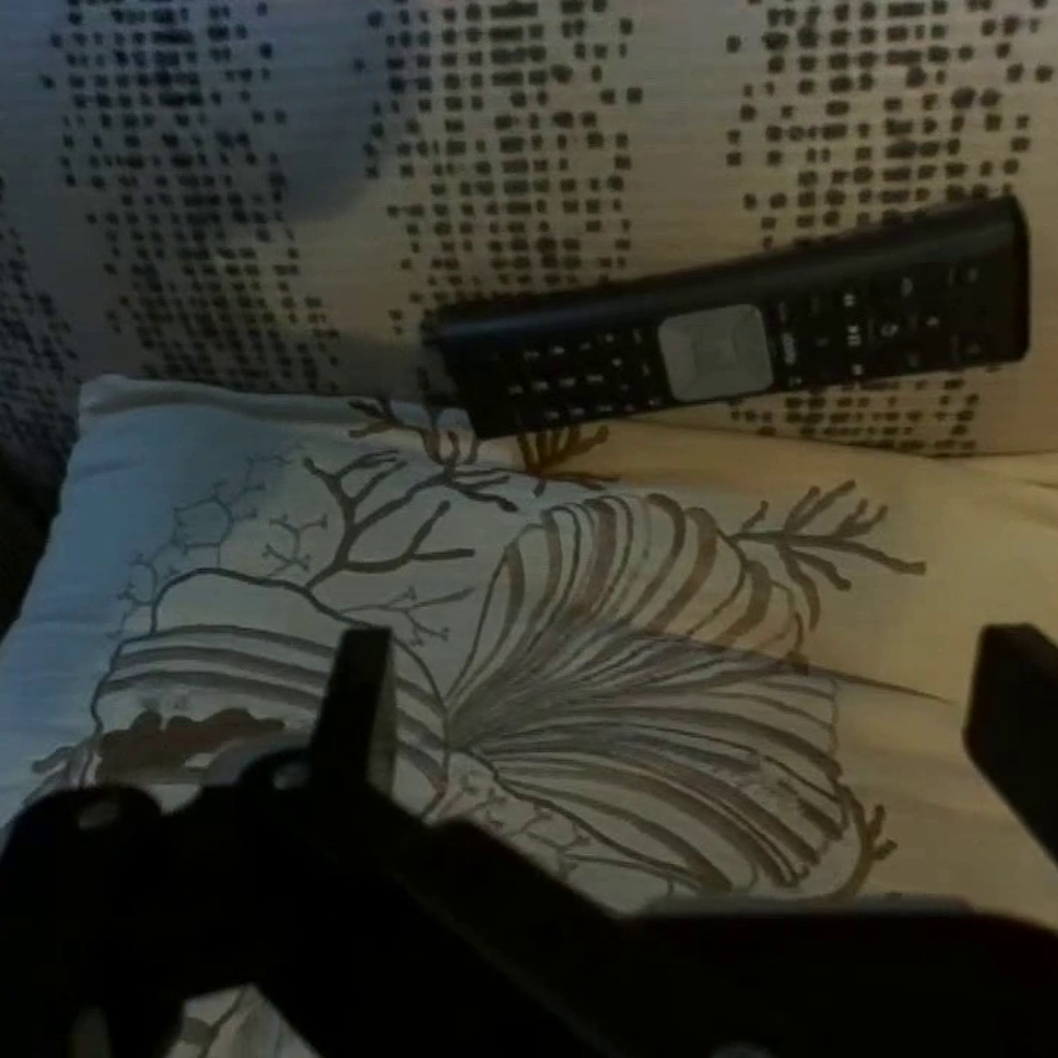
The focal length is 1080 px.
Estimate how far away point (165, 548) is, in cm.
40.4
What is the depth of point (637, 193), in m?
0.352
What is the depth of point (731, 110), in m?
0.337
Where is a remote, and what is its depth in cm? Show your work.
Position in the image: (880, 303)
Opposite edges: (444, 360), (1027, 275)
Size in pixels = √((1027 - 444)² + (360 - 275)²) = 589 px
Actual size ≈ 18.7 cm
Distance from the camera = focal length × actual size / size in pixels = 1080 × 18.7 / 589 = 34.3 cm
